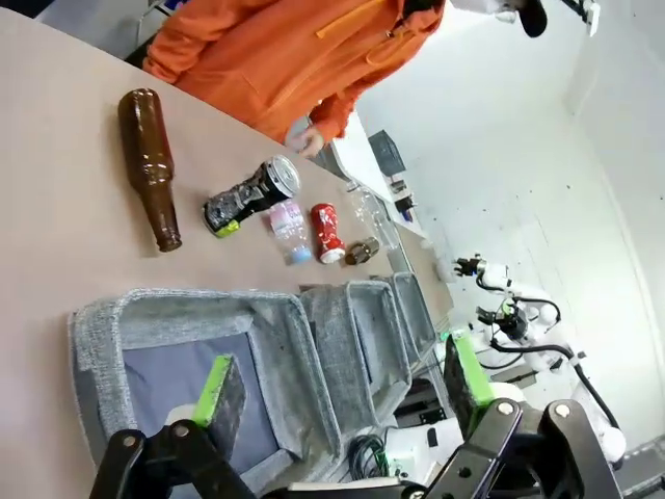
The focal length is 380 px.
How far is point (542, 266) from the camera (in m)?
3.08
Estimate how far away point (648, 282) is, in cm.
248.5
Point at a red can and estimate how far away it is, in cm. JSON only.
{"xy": [324, 215], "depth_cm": 78.2}
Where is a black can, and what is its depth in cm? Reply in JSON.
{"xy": [273, 184], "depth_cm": 42.7}
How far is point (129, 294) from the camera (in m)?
0.24
